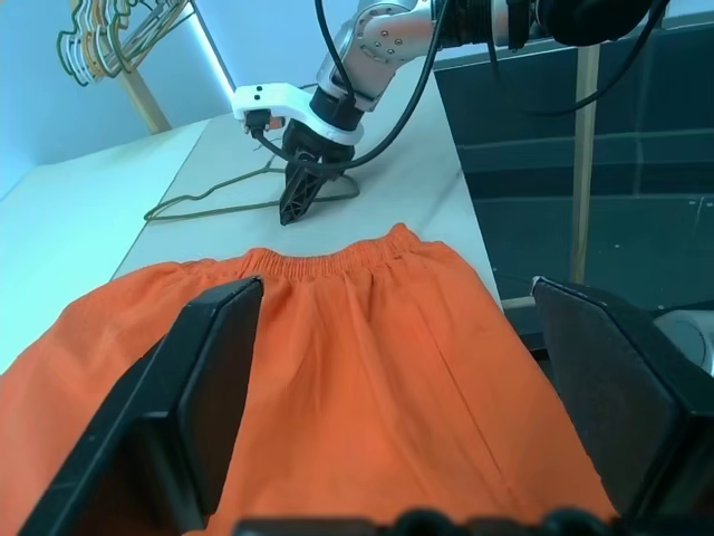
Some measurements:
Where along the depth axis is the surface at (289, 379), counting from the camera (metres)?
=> 0.27
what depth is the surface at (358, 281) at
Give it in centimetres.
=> 33
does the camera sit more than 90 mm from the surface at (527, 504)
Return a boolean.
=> true
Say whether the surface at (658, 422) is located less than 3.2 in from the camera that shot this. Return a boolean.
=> true
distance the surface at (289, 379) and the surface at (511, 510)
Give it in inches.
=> 6
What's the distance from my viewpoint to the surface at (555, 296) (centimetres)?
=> 10
